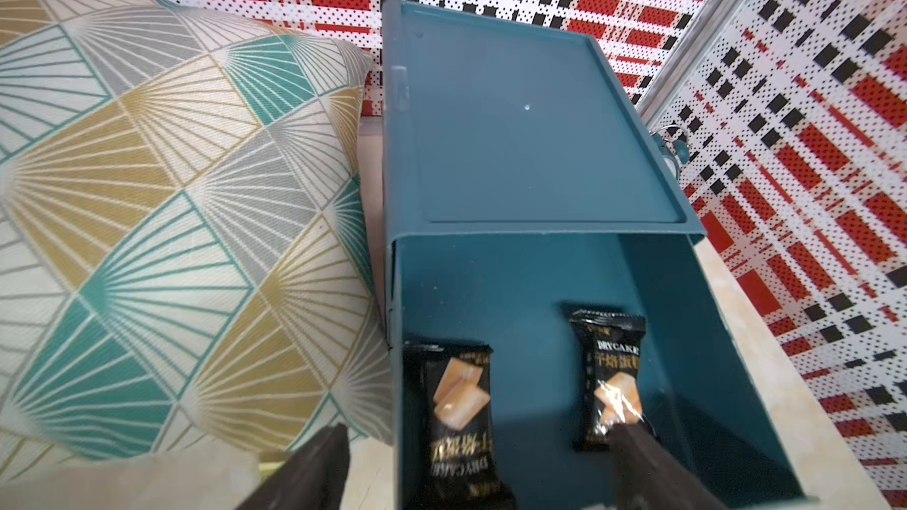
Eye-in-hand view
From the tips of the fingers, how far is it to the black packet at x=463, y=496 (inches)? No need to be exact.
About 3 in.
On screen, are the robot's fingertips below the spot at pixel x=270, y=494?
Nope.
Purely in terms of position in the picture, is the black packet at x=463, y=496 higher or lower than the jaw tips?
Lower.
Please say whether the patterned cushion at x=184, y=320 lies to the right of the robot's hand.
Nope.
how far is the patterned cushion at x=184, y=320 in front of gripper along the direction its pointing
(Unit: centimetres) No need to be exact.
About 10 cm.
